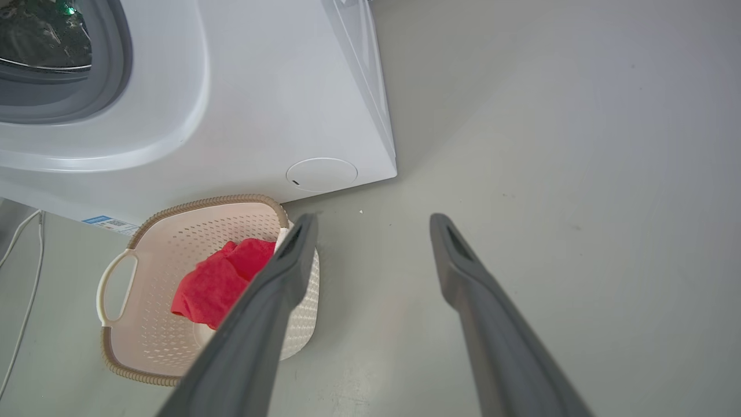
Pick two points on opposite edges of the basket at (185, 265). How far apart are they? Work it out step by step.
Physical size: about 29.0 cm
Edge pixels: (110, 368), (238, 195)
Size in the image = sqrt((238 - 110)^2 + (368 - 195)^2) = 215 px
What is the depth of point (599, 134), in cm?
45.6
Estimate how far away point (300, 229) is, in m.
0.099
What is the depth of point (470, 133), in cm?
52.7
